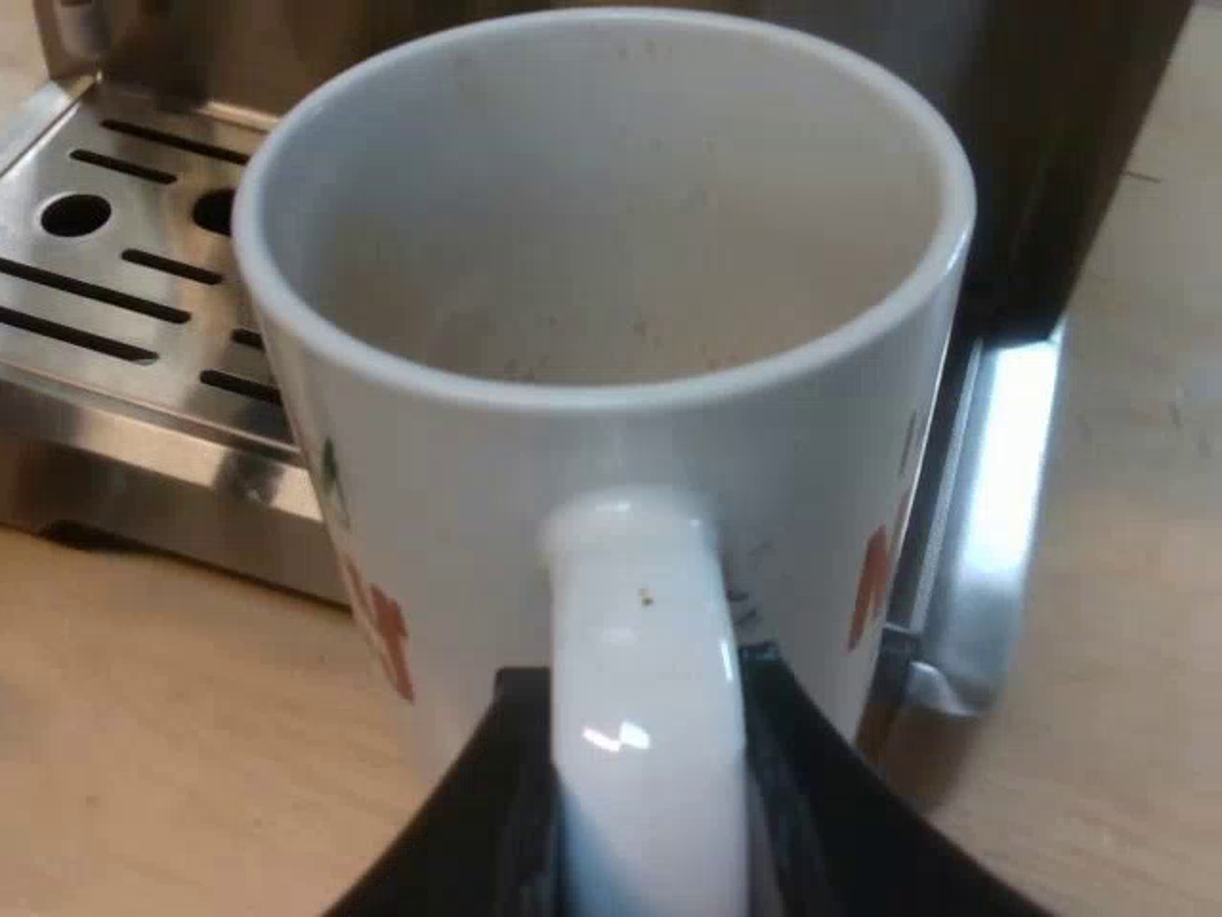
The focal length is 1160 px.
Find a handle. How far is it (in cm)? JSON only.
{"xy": [646, 692], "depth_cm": 9.5}
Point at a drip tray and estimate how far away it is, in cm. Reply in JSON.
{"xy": [146, 434], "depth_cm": 29.1}
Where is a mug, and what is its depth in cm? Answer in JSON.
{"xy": [600, 276], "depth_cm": 18.0}
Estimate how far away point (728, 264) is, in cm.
17.4
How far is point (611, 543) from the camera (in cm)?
10.9
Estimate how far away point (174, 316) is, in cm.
31.6
